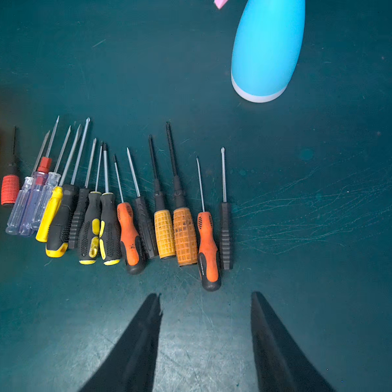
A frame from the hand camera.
how far forward along the gripper's axis is the orange screwdriver at (207, 251) relative to the finger tips
Measure in centimeters. Reply in plain English. Answer: 14.0 cm along the approach axis.
Could you work out how far sideways the hand has to go to line up with the orange screwdriver at (207, 251)? Measure in centimeters. Reply in plain English. Answer: 0.8 cm to the right, roughly.
